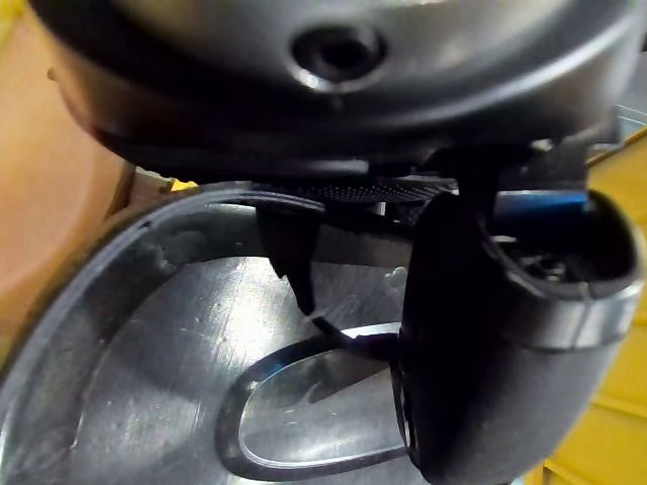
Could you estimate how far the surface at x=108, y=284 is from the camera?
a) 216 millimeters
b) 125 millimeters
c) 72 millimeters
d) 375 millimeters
c) 72 millimeters
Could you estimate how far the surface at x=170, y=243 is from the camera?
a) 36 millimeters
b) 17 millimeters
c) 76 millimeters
c) 76 millimeters
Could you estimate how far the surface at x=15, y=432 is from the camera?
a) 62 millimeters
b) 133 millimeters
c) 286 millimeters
a) 62 millimeters
